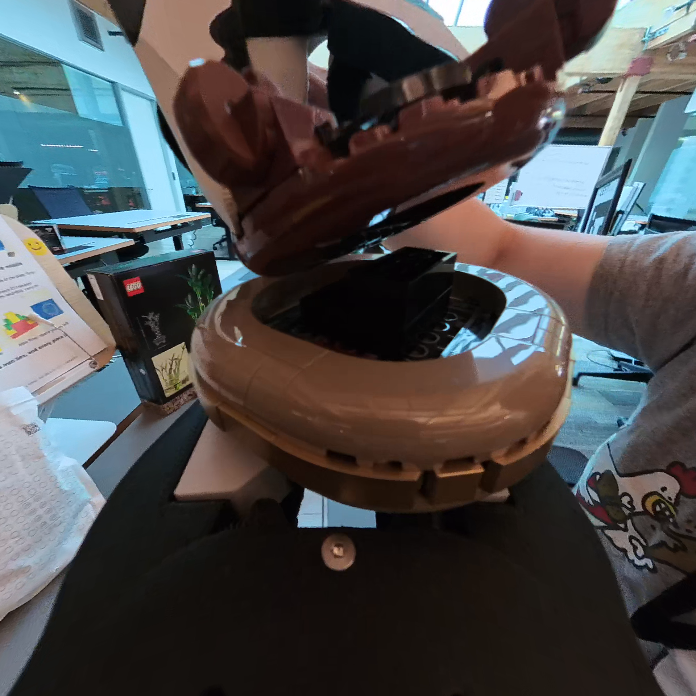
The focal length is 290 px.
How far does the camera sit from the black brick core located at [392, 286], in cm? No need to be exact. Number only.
7
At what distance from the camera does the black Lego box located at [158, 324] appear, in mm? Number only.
488
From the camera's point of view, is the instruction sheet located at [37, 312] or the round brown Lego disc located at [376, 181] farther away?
instruction sheet
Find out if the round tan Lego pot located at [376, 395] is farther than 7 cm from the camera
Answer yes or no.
no
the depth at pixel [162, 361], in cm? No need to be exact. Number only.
51
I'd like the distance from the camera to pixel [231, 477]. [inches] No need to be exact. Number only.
3
